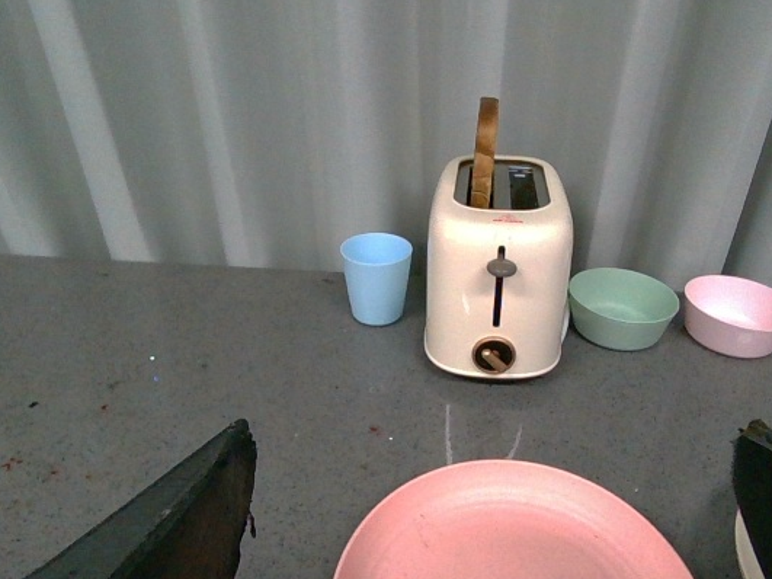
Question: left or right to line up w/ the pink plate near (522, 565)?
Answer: Right

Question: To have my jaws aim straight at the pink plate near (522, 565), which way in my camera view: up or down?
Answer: Down

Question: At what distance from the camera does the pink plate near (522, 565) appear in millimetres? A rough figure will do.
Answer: 397 mm

